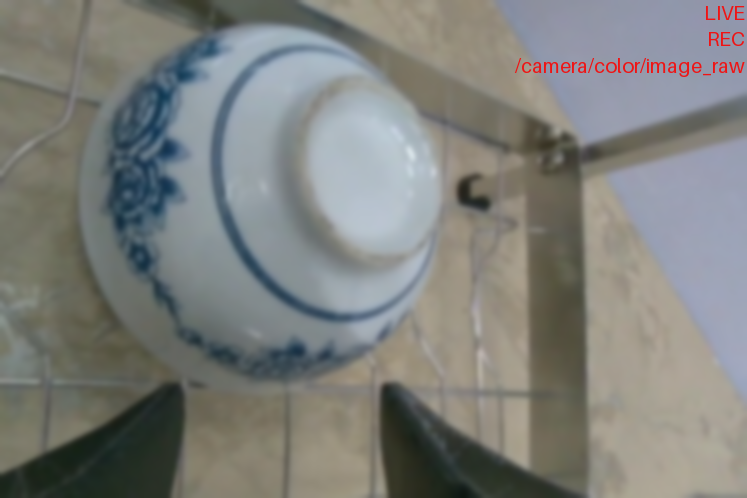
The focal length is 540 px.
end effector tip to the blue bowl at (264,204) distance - 5 centimetres
